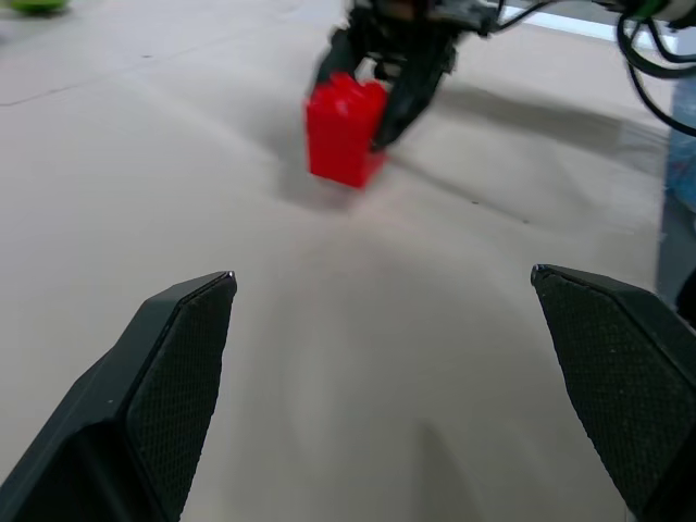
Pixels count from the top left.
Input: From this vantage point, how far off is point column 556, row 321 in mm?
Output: It's roughly 91mm from the lens.
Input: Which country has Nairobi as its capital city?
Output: Nairobi is the capital city of Kenya.
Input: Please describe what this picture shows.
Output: The picture shows a pale work surface seen between two dark gripper fingers, with another black gripper holding a red cube near the top and part of a green object in the upper left corner.
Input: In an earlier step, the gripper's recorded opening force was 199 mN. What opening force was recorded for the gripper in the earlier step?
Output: 199 mN
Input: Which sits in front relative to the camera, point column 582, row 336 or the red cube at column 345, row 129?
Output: Point column 582, row 336 is closer.
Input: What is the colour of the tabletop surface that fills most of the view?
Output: The surface is a pale off-white colour.
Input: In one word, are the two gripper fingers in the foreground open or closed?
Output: Open
